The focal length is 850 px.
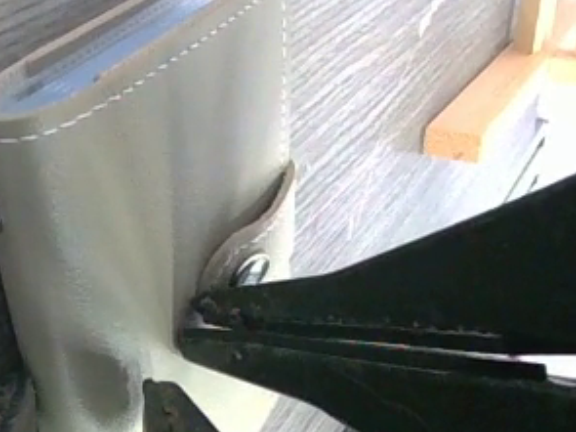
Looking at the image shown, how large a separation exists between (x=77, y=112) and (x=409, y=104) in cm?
23.6

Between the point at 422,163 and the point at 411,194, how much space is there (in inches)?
0.59

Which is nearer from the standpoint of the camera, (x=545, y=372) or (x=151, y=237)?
(x=545, y=372)

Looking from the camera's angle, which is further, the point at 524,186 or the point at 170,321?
the point at 524,186

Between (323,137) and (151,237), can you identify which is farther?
(323,137)

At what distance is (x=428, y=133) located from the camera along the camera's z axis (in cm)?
36.5

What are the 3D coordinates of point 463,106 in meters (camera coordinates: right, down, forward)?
(0.072, -0.045, 0.389)

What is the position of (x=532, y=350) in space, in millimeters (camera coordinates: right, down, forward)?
(27, 15, 102)

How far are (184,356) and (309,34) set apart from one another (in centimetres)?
11.1

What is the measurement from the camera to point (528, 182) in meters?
0.66

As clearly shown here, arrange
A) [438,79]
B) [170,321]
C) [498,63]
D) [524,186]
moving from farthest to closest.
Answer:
[524,186], [498,63], [438,79], [170,321]

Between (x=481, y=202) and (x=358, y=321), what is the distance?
0.40 meters

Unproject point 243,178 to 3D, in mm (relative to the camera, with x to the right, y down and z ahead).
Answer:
(-9, -7, 164)

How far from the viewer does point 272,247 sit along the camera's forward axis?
0.565 ft

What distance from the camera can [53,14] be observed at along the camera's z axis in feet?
0.44

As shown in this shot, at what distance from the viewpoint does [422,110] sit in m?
0.35

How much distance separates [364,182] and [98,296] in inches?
7.33

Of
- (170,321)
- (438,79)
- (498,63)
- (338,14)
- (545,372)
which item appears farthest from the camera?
(498,63)

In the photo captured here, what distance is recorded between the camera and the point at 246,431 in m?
0.19

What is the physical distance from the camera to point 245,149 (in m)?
0.16

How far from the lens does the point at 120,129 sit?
0.404 ft

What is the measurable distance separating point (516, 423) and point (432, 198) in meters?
0.30

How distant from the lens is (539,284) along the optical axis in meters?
0.10
